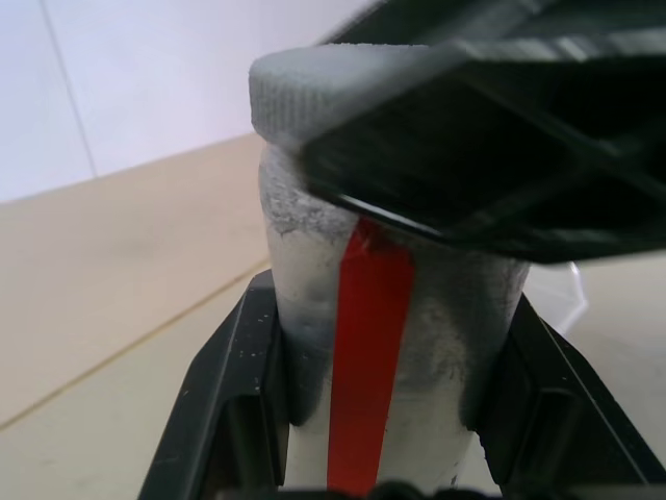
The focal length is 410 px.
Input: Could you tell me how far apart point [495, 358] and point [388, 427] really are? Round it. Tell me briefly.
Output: I get 2 centimetres.
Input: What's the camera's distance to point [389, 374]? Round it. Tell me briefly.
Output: Around 6 centimetres.
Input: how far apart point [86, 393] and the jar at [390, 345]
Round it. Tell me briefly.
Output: Close to 18 centimetres.
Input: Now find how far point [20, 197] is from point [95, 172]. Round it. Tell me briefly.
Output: Around 9 centimetres.
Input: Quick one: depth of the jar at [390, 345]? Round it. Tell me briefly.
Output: About 6 centimetres from the camera.
